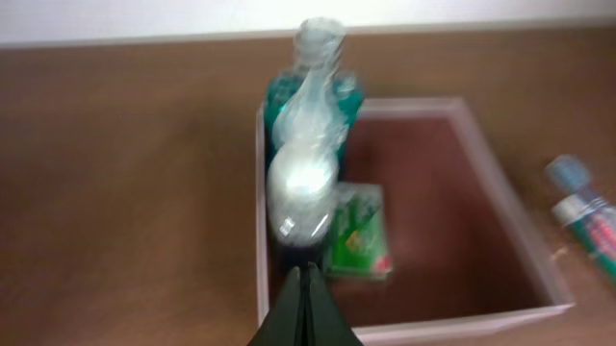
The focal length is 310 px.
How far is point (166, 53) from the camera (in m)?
0.464
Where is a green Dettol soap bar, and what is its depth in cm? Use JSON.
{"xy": [356, 259], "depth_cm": 26.8}
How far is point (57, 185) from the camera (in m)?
0.325
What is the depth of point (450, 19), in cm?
54.4
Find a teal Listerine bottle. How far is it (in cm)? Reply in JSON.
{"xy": [320, 37], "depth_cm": 19.6}
